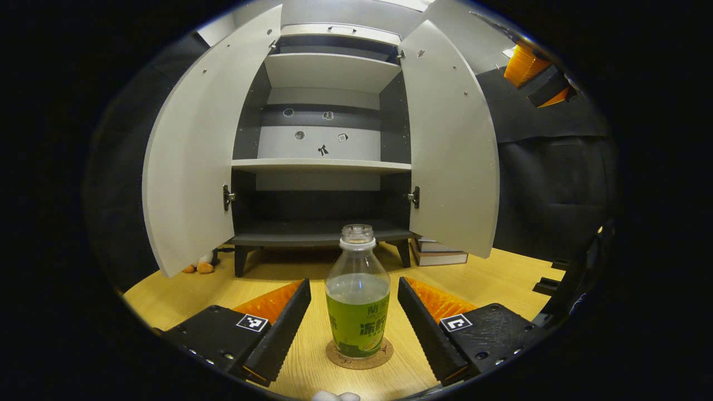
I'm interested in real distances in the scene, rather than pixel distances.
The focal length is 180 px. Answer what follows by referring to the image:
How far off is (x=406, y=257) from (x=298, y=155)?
53.5cm

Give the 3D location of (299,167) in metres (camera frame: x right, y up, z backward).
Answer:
(-0.138, 0.097, -0.413)

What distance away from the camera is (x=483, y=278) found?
354 millimetres

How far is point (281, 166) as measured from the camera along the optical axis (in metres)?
0.382

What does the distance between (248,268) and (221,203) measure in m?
0.249

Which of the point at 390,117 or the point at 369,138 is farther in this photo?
the point at 369,138

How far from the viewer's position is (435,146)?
1.132 ft

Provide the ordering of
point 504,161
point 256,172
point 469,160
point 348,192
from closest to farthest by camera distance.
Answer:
point 469,160 → point 256,172 → point 348,192 → point 504,161

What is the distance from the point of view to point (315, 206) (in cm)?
61.1

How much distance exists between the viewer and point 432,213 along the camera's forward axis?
368 millimetres

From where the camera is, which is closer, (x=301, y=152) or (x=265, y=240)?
(x=265, y=240)

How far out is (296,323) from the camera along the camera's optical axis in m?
0.096

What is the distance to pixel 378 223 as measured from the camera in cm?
55.9

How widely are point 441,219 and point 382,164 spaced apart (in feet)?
0.642

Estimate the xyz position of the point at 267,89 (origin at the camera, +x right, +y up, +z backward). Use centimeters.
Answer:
(-33.5, 48.8, -48.0)

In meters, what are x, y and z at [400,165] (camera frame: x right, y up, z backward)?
(0.110, 0.106, -0.422)

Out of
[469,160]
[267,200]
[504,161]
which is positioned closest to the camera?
[469,160]

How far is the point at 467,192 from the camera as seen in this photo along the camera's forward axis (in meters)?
0.268

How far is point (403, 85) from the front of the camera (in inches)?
17.48

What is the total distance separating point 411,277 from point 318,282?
0.779 feet

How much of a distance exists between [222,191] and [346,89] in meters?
0.662

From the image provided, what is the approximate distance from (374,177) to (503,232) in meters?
0.940

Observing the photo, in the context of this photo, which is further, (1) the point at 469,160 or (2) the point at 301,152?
(2) the point at 301,152
